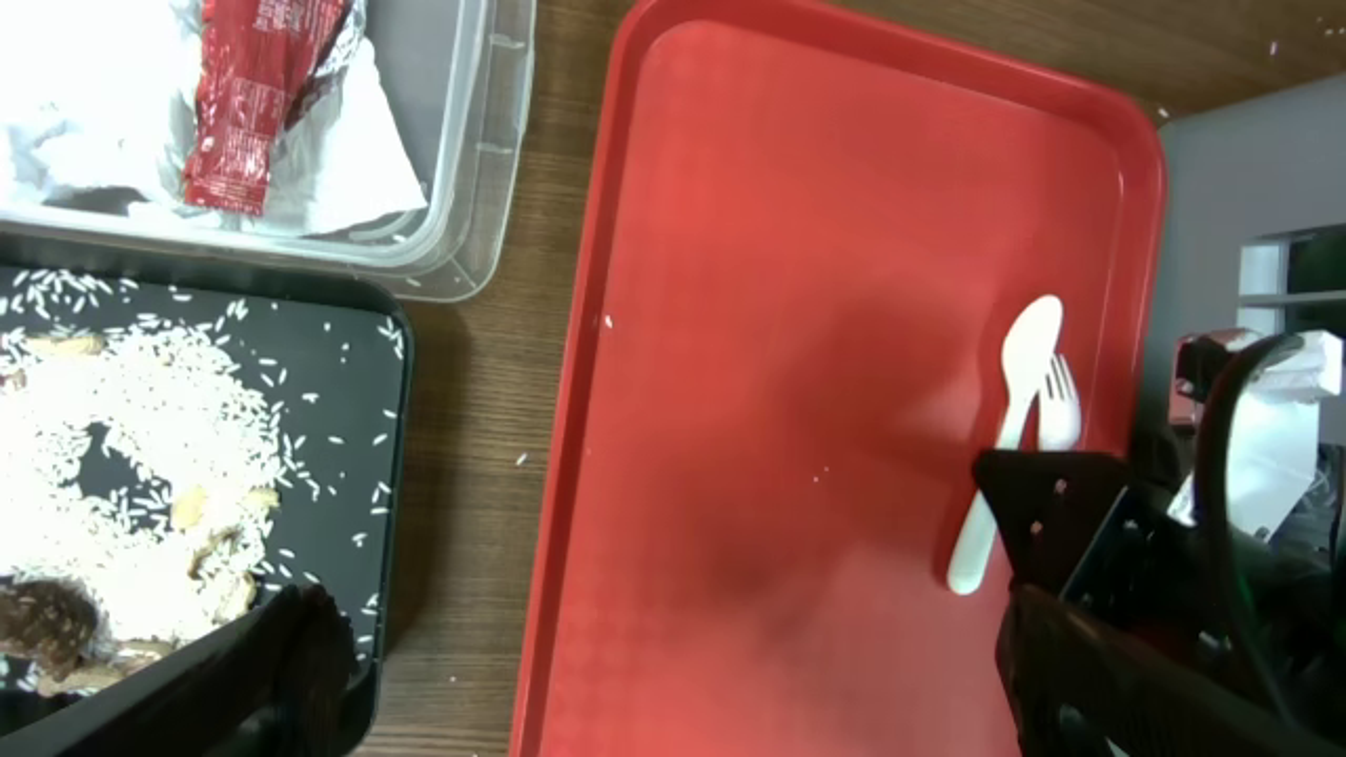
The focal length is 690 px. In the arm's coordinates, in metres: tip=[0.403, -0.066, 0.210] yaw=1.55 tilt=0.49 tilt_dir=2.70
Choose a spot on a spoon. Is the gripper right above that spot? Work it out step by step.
Spoon: pixel (1029, 352)
Spot straight below the gripper: (569, 452)
Offset right in the picture ≈ 0.235 m
Offset up in the picture ≈ 0.048 m
Picture right, in the arm's axes = (cos(yaw), sin(yaw)) = (cos(1.55), sin(1.55)) = (0.021, 1.000)
Picture up, in the arm's axes = (-sin(yaw), cos(yaw)) = (-1.000, 0.021)
Move = offset right * picture right + offset up * picture up = 0.235 * (0.021, 1.000) + 0.048 * (-1.000, 0.021) = (-0.043, 0.236) m
Target = tip + move = (0.403, -0.066) + (-0.043, 0.236) = (0.360, 0.170) m
Distance to move = sqrt((-0.043)^2 + 0.236^2) = 0.240 m
Lined up (within 0.02 m)? 0.240 >= 0.02, so no
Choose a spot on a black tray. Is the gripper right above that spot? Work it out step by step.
Black tray: pixel (358, 421)
Spot straight below the gripper: (569, 452)
Offset right in the picture ≈ -0.088 m
Offset up in the picture ≈ 0.014 m
Picture right, in the arm's axes = (cos(yaw), sin(yaw)) = (cos(1.55), sin(1.55)) = (0.021, 1.000)
Picture up, in the arm's axes = (-sin(yaw), cos(yaw)) = (-1.000, 0.021)
Move = offset right * picture right + offset up * picture up = -0.088 * (0.021, 1.000) + 0.014 * (-1.000, 0.021) = (-0.016, -0.088) m
Target = tip + move = (0.403, -0.066) + (-0.016, -0.088) = (0.387, -0.154) m
Distance to move = sqrt((-0.016)^2 + (-0.088)^2) = 0.089 m
Lined up (within 0.02 m)? 0.089 >= 0.02, so no
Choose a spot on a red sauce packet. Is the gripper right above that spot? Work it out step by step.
Red sauce packet: pixel (253, 106)
Spot straight below the gripper: (569, 452)
Offset right in the picture ≈ -0.119 m
Offset up in the picture ≈ 0.134 m
Picture right, in the arm's axes = (cos(yaw), sin(yaw)) = (cos(1.55), sin(1.55)) = (0.021, 1.000)
Picture up, in the arm's axes = (-sin(yaw), cos(yaw)) = (-1.000, 0.021)
Move = offset right * picture right + offset up * picture up = -0.119 * (0.021, 1.000) + 0.134 * (-1.000, 0.021) = (-0.136, -0.116) m
Target = tip + move = (0.403, -0.066) + (-0.136, -0.116) = (0.267, -0.182) m
Distance to move = sqrt((-0.136)^2 + (-0.116)^2) = 0.179 m
Lined up (within 0.02 m)? 0.179 >= 0.02, so no
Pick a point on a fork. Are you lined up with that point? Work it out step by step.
Fork: pixel (1063, 390)
Spot straight below the gripper: (569, 452)
Offset right in the picture ≈ 0.253 m
Offset up in the picture ≈ 0.028 m
Picture right, in the arm's axes = (cos(yaw), sin(yaw)) = (cos(1.55), sin(1.55)) = (0.021, 1.000)
Picture up, in the arm's axes = (-sin(yaw), cos(yaw)) = (-1.000, 0.021)
Move = offset right * picture right + offset up * picture up = 0.253 * (0.021, 1.000) + 0.028 * (-1.000, 0.021) = (-0.023, 0.254) m
Target = tip + move = (0.403, -0.066) + (-0.023, 0.254) = (0.380, 0.188) m
Distance to move = sqrt((-0.023)^2 + 0.254^2) = 0.255 m
Lined up (within 0.02 m)? 0.255 >= 0.02, so no
